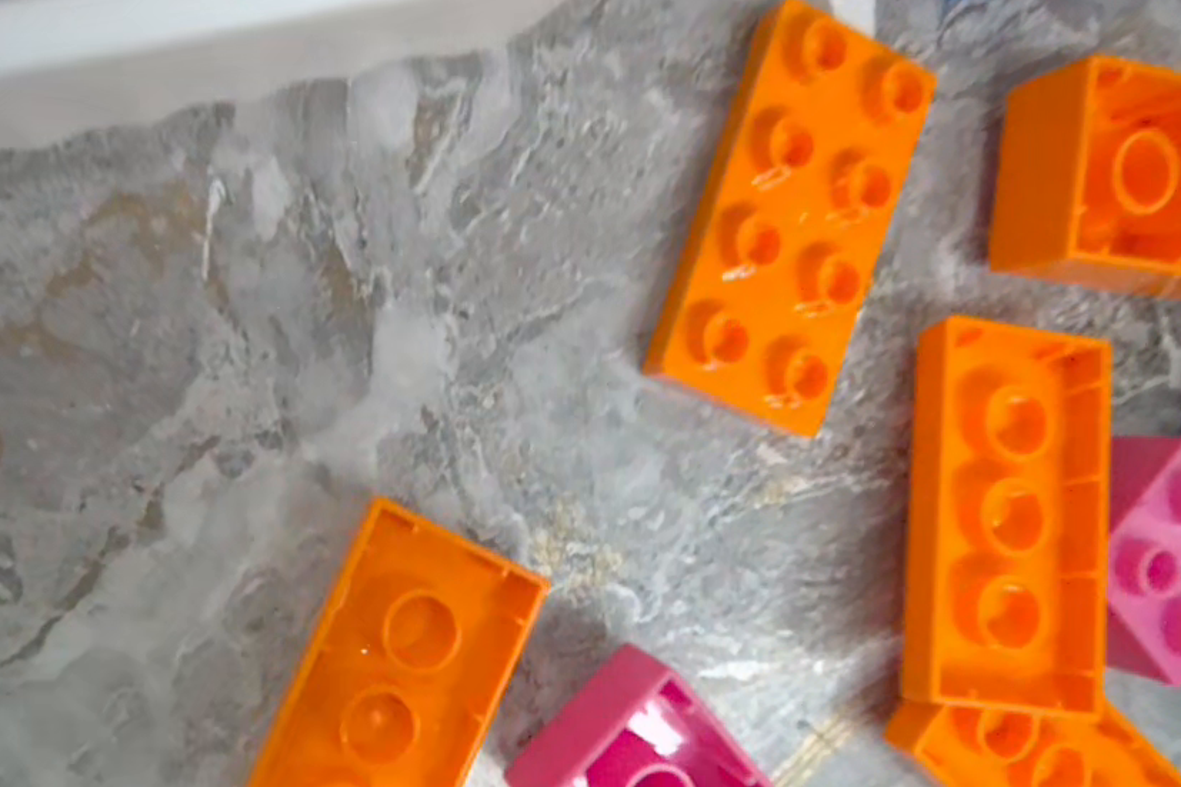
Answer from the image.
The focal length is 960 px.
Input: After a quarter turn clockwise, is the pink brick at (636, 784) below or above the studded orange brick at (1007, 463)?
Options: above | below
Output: above
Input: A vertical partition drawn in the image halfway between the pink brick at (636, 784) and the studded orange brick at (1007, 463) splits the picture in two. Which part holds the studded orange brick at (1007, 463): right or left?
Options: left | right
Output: right
